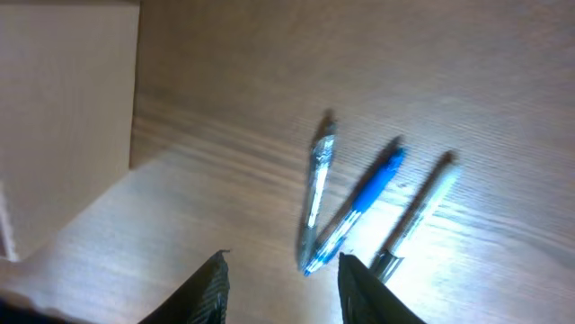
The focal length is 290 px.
Counting only the direction the gripper points, the blue pen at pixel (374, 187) is ahead of the jaw tips by four inches.
Relative to my fingers, the blue pen is on my right.
